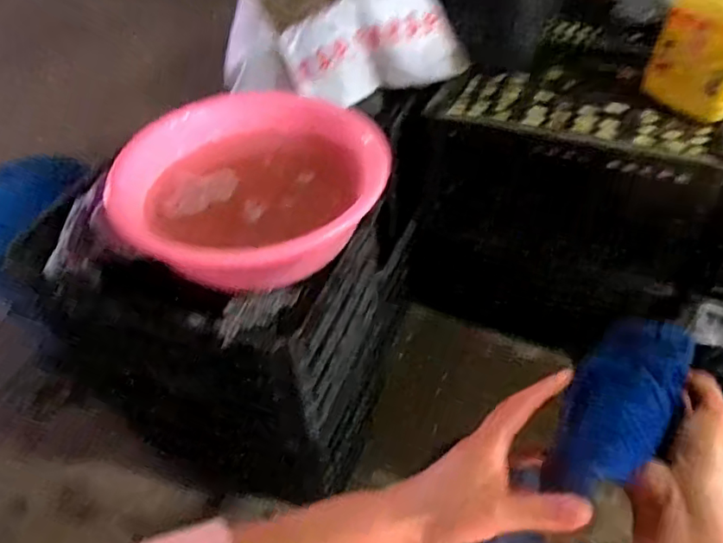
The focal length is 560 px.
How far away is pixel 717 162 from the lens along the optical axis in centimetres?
86.6

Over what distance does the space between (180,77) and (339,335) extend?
0.899 metres

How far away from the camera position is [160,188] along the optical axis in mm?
739

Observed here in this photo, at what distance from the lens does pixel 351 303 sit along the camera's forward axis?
0.846 m

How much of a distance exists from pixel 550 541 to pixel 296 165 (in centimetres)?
76.2

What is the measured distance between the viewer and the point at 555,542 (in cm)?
97.7

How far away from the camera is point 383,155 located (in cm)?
70.0

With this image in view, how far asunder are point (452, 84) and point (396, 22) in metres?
0.149

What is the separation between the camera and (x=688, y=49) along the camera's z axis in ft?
2.924

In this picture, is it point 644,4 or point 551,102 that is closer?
point 551,102

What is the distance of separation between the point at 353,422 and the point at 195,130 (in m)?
0.560

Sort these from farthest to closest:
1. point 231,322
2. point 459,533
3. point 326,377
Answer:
1. point 326,377
2. point 231,322
3. point 459,533

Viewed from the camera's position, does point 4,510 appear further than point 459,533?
Yes

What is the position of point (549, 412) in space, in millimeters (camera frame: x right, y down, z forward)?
(354, 268, 1086)

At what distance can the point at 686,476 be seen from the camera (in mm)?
375

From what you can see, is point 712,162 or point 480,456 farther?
point 712,162

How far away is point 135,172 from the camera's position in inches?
28.32

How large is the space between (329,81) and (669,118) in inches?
22.38

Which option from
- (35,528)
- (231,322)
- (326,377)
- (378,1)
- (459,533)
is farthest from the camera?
(35,528)

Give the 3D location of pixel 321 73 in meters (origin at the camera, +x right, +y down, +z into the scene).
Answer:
(-0.070, -0.337, 0.962)

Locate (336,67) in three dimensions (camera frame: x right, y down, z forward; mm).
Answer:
(-45, -350, 966)

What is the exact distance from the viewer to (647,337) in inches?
40.09

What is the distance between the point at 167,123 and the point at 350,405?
540 millimetres
